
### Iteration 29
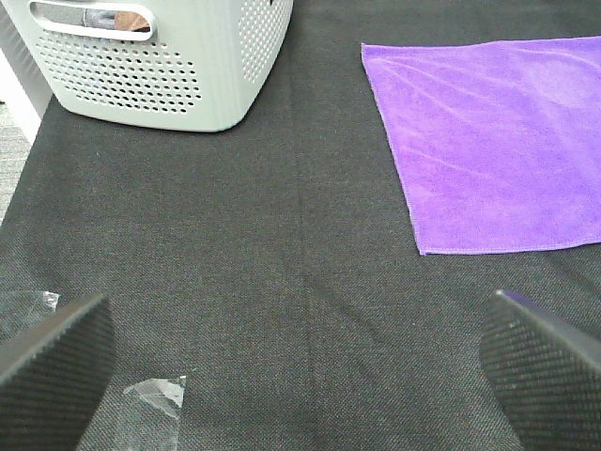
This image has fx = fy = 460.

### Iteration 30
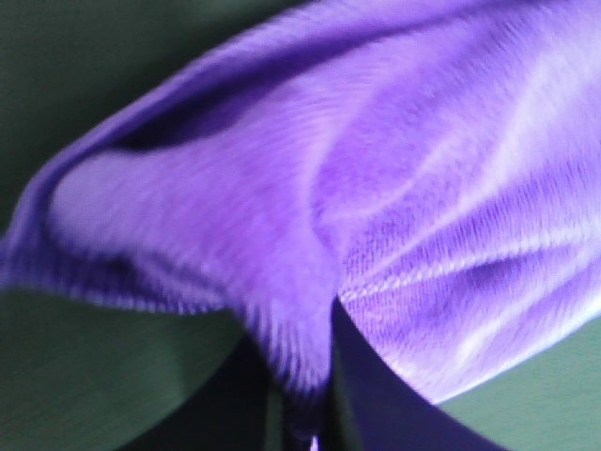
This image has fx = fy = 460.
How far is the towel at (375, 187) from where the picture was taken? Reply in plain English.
The distance between the camera and the towel at (375, 187) comes out to 130 millimeters.
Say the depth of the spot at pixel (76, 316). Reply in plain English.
From the lens, the spot at pixel (76, 316) is about 119 millimeters away.
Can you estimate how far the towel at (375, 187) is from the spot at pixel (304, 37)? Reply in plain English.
The towel at (375, 187) lies at a distance from the spot at pixel (304, 37) of about 45 millimeters.
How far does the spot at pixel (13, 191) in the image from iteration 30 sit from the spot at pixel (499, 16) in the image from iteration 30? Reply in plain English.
The Euclidean distance from the spot at pixel (499, 16) in the image from iteration 30 to the spot at pixel (13, 191) in the image from iteration 30 measures 131 millimeters.
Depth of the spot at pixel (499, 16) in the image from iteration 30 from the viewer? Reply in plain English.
From where the picture was taken, the spot at pixel (499, 16) in the image from iteration 30 is about 129 millimeters away.
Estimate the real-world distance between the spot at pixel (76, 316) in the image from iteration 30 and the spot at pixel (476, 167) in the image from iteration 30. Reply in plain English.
Measured point to point, the spot at pixel (76, 316) in the image from iteration 30 and the spot at pixel (476, 167) in the image from iteration 30 are 120 millimeters apart.
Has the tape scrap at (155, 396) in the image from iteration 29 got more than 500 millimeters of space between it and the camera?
no
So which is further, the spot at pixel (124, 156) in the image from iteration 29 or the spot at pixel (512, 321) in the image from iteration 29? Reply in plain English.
Between the spot at pixel (124, 156) in the image from iteration 29 and the spot at pixel (512, 321) in the image from iteration 29, the more distant from the lens is the spot at pixel (124, 156) in the image from iteration 29.
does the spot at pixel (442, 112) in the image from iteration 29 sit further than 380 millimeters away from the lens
yes
